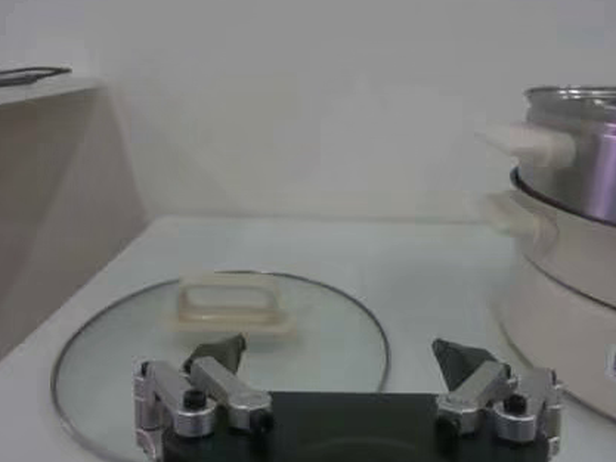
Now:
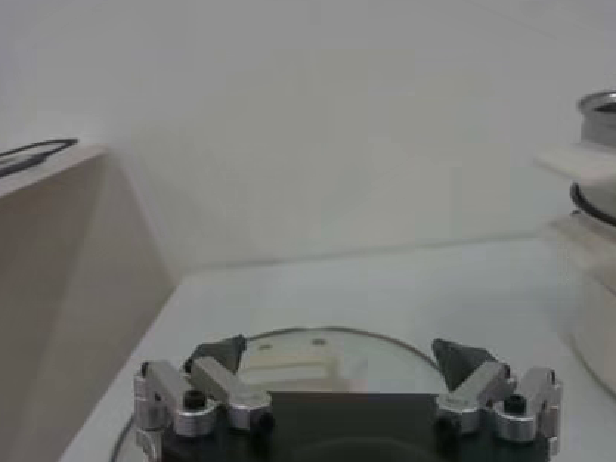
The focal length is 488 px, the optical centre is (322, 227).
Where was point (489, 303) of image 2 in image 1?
[434, 273]
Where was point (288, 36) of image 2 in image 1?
[286, 0]
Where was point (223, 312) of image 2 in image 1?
[188, 250]
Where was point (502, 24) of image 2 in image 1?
[488, 19]
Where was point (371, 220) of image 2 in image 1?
[341, 188]
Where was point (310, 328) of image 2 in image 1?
[262, 272]
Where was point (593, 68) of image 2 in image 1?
[566, 73]
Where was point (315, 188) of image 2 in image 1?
[293, 150]
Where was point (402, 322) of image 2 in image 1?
[351, 278]
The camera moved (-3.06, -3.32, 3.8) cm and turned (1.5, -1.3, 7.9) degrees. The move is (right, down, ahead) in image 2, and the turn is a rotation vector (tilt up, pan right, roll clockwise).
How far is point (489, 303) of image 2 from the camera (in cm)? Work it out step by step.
Match in image 1: (434, 273)
Lens distortion: small
With the camera's turn undone = (434, 273) rotated by (-1.5, 1.3, -7.9) degrees = (452, 269)
Shift in x = 452 - 489 = -37 px
Pixels from centre = 452 - 322 = 130 px
Depth = (focal length × move right - pixels from centre × move ahead) / shift = (488 × (-3.06) - 130 × 3.8) / (-37) = (-1493.28 - 494) / (-37) = -1987.28 / (-37) = 53.7 cm
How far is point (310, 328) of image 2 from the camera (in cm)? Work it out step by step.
Match in image 1: (262, 272)
Lens distortion: small
With the camera's turn undone = (262, 272) rotated by (-1.5, 1.3, -7.9) degrees = (281, 292)
Shift in y = 292 - 328 = -36 px
Pixels from centre = 292 - 227 = 65 px
Depth = (focal length × move down - pixels from centre × move ahead) / shift = (488 × (-3.32) - 65 × 3.8) / (-36) = (-1620.16 - 247) / (-36) = -1867.16 / (-36) = 51.9 cm
